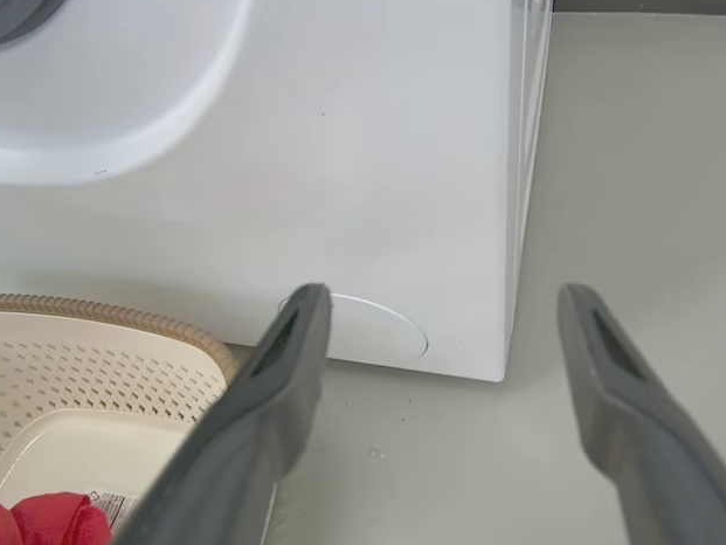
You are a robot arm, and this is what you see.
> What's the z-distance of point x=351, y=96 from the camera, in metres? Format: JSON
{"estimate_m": 0.248}
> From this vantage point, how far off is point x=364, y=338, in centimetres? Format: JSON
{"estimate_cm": 44.2}
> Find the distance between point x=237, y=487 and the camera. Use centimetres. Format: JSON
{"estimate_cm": 7.4}
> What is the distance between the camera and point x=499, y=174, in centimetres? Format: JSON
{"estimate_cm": 26.4}
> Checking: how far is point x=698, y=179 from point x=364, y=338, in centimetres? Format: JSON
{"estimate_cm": 40.1}
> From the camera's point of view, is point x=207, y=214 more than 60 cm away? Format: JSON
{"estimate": false}
